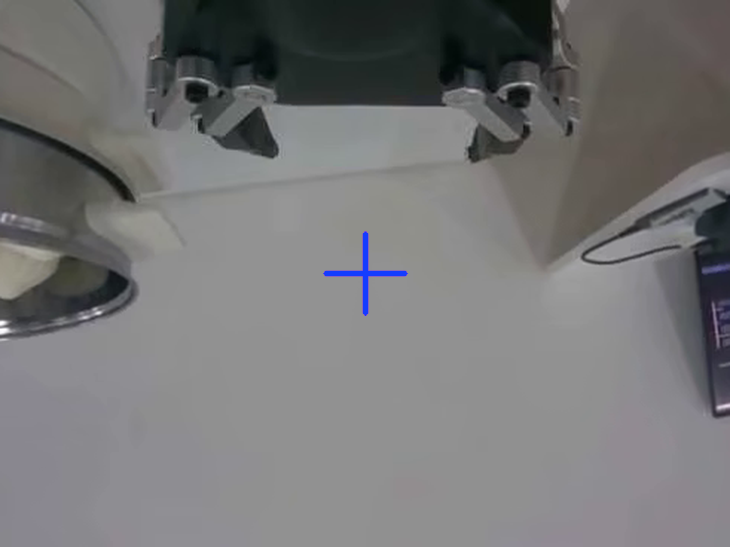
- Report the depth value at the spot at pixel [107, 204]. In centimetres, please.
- approx. 34.1 centimeters
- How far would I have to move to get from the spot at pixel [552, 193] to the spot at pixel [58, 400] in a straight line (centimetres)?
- approx. 75.5 centimeters
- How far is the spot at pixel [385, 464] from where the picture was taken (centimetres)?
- approx. 65.5 centimeters
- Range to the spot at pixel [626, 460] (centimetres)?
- approx. 68.2 centimeters
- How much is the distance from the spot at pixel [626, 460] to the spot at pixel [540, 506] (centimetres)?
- approx. 14.6 centimeters
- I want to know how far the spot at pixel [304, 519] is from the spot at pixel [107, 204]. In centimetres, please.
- approx. 47.6 centimeters
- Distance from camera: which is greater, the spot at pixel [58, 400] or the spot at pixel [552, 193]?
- the spot at pixel [552, 193]
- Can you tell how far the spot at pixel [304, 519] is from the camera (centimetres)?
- approx. 63.2 centimeters
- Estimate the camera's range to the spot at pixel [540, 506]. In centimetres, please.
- approx. 65.9 centimeters
